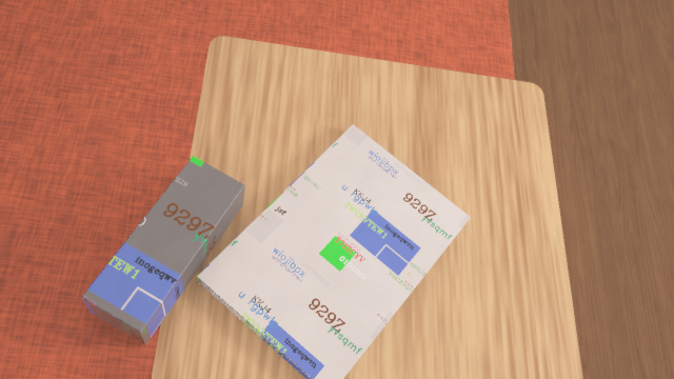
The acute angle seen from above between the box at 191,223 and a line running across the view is 62 degrees.
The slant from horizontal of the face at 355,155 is 0 degrees.
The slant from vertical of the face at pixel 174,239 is 90 degrees.
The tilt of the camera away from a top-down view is 29 degrees.
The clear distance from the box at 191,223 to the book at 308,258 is 0.004 m.
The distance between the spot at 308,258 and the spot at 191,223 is 0.098 m.
